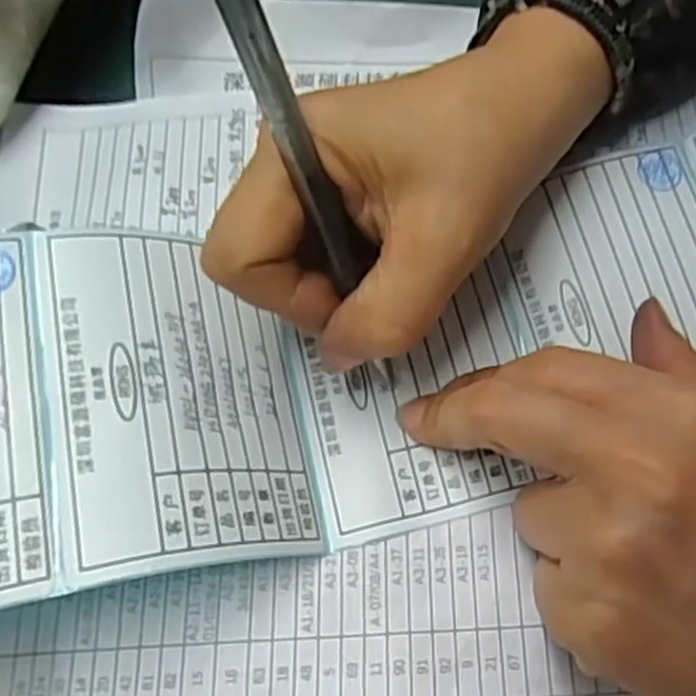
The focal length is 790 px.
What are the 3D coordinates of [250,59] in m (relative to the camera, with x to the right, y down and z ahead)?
(-0.020, -0.061, 0.173)

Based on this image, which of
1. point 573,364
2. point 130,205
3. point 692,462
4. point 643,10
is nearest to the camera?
point 692,462

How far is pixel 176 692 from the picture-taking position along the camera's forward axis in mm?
211

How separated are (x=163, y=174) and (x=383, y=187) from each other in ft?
0.353

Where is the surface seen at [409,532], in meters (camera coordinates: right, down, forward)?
(0.018, 0.053, 0.222)

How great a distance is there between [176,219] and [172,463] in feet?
0.321

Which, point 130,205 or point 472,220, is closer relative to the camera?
point 472,220

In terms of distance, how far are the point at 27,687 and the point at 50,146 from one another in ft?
0.576

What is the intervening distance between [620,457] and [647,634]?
0.039 metres

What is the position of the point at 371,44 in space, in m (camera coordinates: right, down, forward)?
(0.009, -0.110, 0.291)

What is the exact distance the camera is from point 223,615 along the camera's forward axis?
0.217 metres

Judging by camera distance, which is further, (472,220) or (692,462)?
(472,220)

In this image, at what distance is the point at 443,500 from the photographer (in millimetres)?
224

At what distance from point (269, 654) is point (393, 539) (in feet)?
0.146

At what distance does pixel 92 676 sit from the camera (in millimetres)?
218

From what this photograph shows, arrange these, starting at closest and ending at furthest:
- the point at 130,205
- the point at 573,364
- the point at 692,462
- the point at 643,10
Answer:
the point at 692,462, the point at 573,364, the point at 643,10, the point at 130,205

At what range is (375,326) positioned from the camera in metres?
0.199

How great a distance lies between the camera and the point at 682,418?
173 mm

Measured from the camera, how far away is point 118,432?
0.207 meters

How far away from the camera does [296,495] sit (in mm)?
225

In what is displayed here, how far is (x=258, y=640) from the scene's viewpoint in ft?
0.700

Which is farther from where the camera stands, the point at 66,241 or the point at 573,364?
the point at 66,241

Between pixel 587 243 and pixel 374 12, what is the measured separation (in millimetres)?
120
